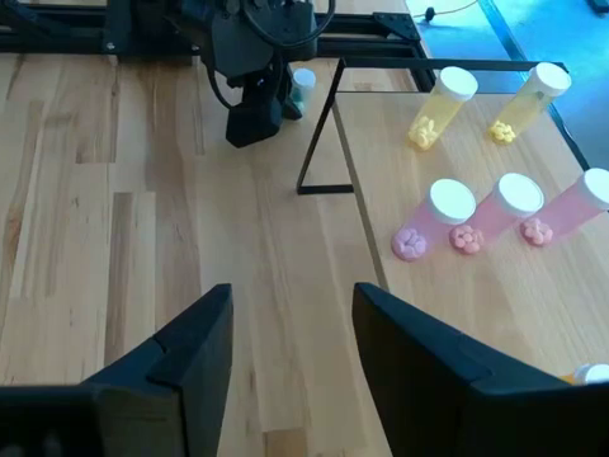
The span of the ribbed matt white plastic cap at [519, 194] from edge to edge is 0.03m.
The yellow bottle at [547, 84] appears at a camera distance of 0.29m.
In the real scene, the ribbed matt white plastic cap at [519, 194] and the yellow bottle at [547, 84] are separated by 0.12m, point to point.
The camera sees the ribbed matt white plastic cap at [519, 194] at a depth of 0.23m.
